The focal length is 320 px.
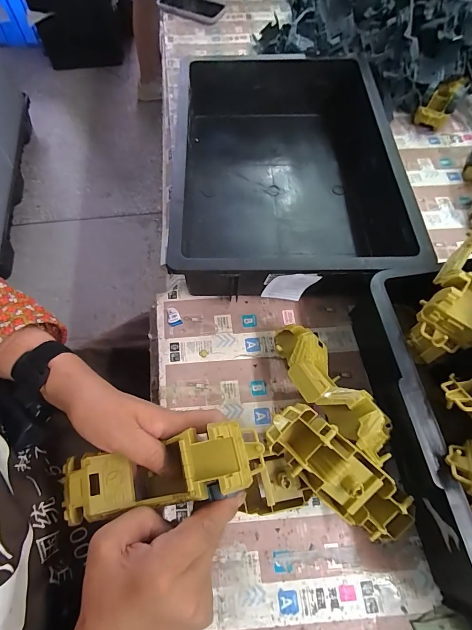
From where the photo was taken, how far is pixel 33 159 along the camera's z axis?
1643 millimetres

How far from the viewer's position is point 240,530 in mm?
335

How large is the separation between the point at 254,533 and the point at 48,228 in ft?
5.093

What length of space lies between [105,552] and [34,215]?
5.451 ft

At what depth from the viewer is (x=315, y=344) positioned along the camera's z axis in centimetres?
37.8

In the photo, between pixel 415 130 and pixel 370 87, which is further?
pixel 415 130

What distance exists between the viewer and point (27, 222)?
145.0cm

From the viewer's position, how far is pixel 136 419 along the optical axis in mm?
254

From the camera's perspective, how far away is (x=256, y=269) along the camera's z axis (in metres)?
0.382

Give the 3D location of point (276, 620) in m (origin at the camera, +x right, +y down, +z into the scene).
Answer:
(0.040, 0.311, 0.301)

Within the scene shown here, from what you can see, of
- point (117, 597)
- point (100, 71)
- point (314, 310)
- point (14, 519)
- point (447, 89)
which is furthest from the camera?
point (100, 71)

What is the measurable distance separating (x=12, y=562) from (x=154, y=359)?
0.255 meters

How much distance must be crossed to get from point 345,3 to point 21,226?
142.2cm

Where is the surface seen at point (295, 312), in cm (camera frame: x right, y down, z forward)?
(8.0, 0.1, 46.6)

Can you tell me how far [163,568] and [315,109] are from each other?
0.745 meters

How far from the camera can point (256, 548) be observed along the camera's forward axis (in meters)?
0.327

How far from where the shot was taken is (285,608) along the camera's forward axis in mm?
307

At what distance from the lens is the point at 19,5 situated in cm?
197.5

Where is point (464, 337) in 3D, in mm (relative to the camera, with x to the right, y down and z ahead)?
(206, 24, 317)

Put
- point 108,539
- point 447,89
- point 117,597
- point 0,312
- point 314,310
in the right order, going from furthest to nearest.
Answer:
point 447,89 > point 314,310 > point 0,312 > point 108,539 > point 117,597

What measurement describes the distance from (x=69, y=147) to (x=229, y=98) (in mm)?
1454

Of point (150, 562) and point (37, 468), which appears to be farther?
point (37, 468)

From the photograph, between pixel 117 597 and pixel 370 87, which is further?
pixel 370 87
